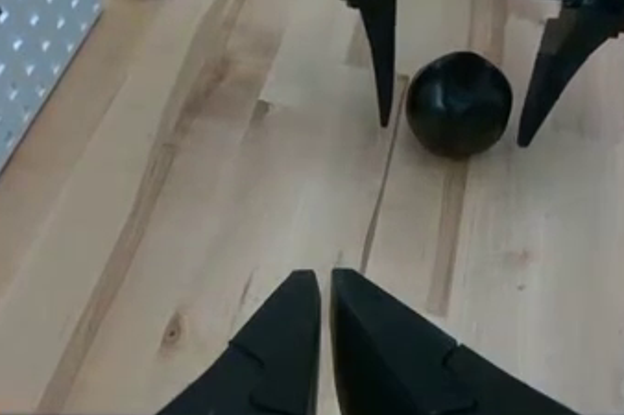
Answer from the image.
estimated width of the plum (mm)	55
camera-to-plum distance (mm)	312
